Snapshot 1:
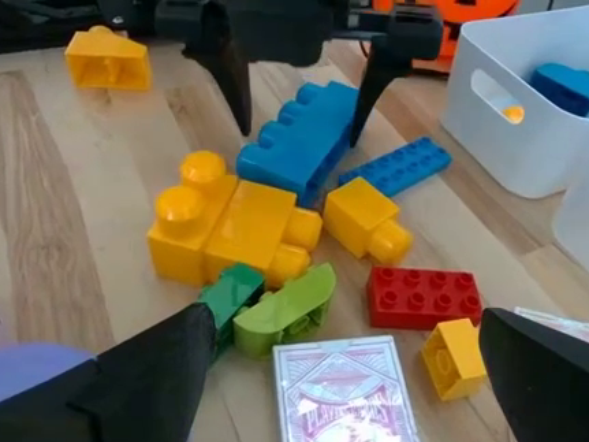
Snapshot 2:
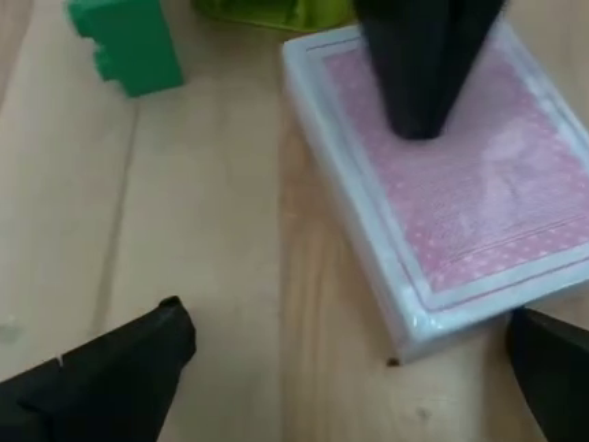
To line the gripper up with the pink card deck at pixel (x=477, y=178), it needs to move 31 mm right.
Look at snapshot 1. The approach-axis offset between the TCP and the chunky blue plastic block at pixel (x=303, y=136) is 235 mm.
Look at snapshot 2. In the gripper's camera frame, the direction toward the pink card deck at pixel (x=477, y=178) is up.
